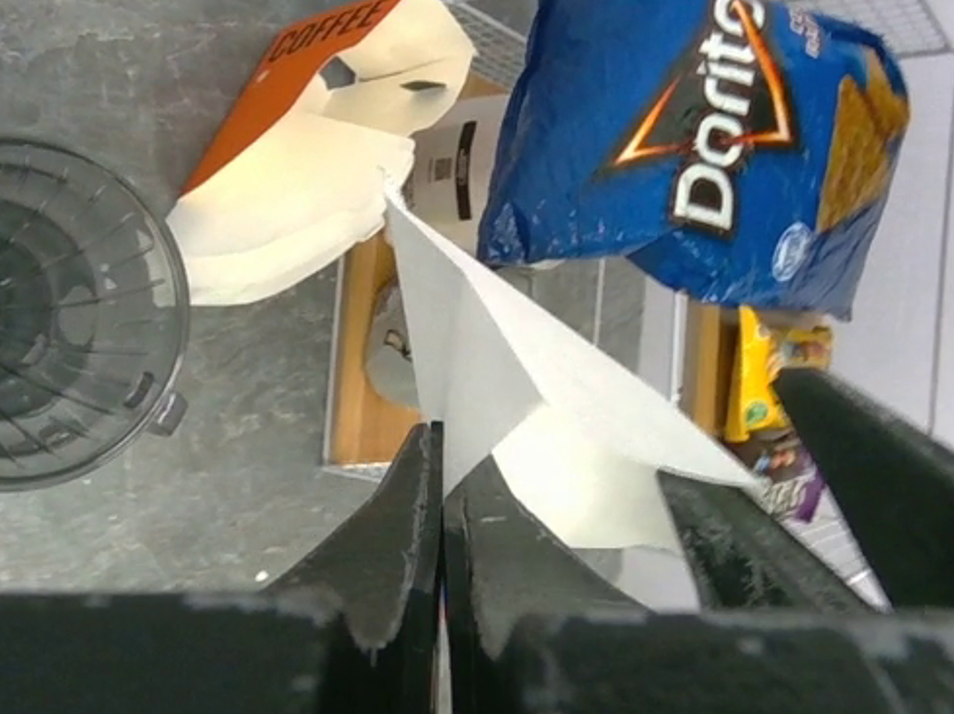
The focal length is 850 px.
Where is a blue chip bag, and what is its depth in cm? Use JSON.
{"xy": [707, 114], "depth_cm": 38.7}
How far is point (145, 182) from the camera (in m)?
0.46
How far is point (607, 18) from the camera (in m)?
0.41
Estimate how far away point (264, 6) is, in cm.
50.7
